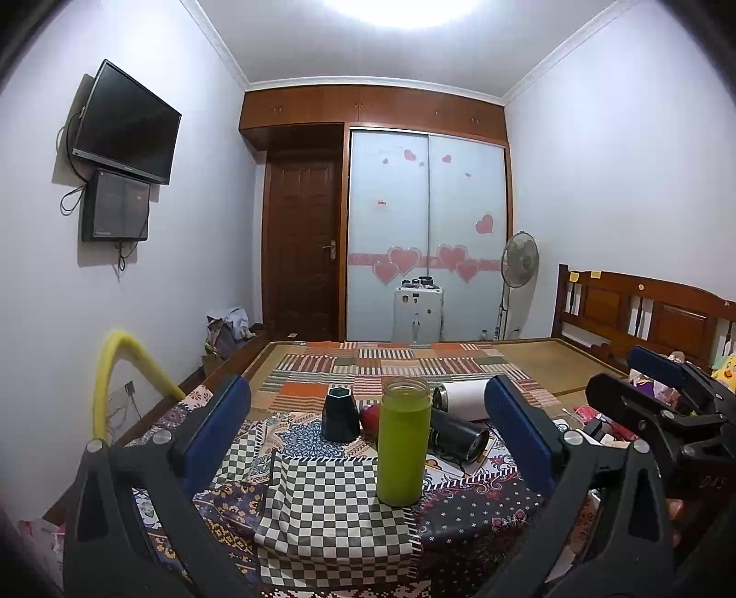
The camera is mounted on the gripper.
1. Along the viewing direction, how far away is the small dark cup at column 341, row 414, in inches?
~17.8 inches
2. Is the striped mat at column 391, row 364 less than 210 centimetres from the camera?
Yes
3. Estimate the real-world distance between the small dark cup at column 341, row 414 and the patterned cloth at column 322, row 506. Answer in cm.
~17.7 centimetres
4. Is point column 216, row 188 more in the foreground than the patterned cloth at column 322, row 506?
No
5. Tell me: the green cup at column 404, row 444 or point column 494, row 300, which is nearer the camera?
The green cup at column 404, row 444
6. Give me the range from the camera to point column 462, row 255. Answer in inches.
~92.6 inches
